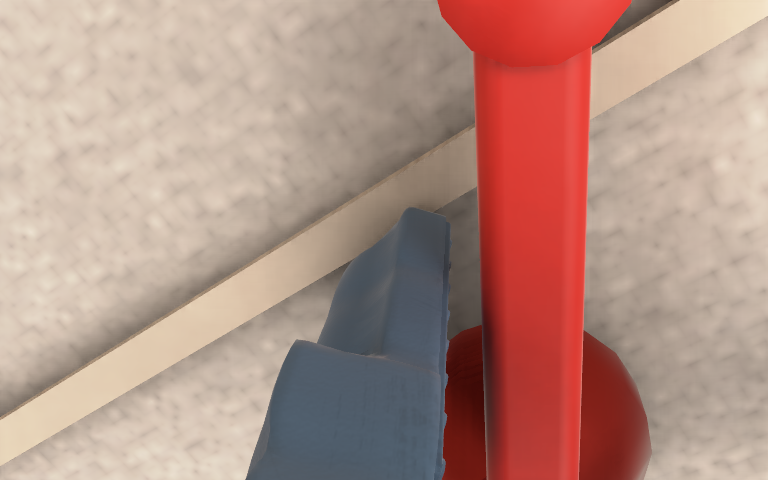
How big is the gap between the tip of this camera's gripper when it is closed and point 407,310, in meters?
0.04

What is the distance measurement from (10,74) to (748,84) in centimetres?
14.3

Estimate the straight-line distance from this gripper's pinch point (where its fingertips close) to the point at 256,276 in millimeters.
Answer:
37

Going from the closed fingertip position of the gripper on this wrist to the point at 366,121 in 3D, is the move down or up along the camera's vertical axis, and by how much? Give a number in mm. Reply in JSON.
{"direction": "up", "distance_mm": 33}

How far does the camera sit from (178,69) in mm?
145

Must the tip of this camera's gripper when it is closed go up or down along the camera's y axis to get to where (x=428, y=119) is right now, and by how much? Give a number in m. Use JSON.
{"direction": "up", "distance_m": 0.033}

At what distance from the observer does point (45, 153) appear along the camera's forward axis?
0.513 feet

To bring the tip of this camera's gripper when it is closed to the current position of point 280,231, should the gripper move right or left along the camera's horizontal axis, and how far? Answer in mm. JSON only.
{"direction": "left", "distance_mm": 32}

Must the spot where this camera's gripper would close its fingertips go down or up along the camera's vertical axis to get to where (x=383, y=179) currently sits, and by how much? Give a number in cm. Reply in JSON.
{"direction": "up", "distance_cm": 2.1}

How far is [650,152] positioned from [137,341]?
0.12m

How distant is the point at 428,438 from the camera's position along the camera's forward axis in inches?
3.29

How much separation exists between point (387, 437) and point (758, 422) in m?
0.12

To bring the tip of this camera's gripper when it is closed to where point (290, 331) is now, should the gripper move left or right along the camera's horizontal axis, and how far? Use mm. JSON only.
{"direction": "left", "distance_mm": 31}

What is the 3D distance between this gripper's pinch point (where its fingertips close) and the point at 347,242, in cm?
1.9

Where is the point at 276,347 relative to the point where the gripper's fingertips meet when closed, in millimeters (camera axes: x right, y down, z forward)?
(-34, 15, 19)

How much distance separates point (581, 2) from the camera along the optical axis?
8.8 centimetres

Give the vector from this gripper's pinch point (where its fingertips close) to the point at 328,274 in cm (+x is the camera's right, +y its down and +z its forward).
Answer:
(-2.2, -0.2, 1.0)

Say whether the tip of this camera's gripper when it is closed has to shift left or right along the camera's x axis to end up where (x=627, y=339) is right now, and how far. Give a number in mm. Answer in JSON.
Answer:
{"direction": "right", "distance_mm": 42}

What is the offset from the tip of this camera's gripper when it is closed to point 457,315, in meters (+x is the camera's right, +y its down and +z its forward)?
(0.006, 0.007, 0.010)

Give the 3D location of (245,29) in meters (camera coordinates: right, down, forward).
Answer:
(-0.026, -0.040, 0.140)
